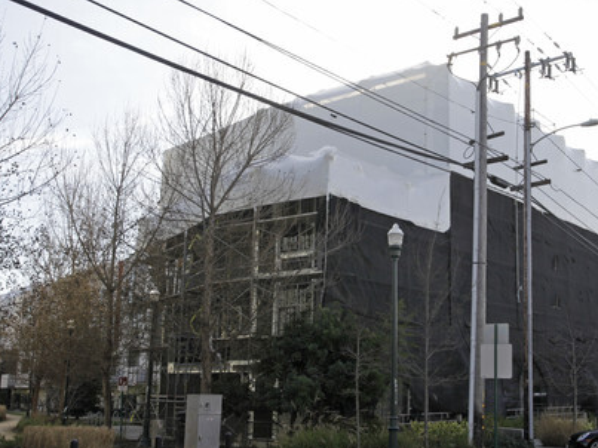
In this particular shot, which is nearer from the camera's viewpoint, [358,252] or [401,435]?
[401,435]

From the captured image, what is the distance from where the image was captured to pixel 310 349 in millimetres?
18667

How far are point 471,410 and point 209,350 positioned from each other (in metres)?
7.44

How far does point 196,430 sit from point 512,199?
2006cm

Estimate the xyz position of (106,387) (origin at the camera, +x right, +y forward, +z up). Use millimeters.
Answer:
(-5861, 22123, -5012)

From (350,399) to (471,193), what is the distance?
561 inches

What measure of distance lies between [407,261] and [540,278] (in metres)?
10.9

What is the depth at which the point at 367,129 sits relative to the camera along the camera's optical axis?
31481 mm

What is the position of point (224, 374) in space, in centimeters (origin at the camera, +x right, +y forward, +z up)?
(-220, 2139, -451)

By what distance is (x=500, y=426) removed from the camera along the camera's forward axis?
23013 mm

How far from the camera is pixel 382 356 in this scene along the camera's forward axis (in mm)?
19499

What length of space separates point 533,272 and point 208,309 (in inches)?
734

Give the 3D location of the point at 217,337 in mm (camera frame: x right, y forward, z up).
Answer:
(-2407, 21254, -3377)

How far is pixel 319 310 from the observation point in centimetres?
1956

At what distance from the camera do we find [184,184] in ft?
74.7

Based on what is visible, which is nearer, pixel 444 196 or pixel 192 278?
pixel 192 278

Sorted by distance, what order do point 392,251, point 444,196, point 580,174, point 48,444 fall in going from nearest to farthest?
point 392,251, point 48,444, point 444,196, point 580,174

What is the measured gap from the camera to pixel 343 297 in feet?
74.6

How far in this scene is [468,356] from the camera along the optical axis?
2685 centimetres

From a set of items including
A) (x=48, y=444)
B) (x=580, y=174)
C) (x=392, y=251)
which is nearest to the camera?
(x=392, y=251)

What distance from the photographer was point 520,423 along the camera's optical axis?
23934mm

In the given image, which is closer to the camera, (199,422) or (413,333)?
(199,422)

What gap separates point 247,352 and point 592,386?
60.7 ft
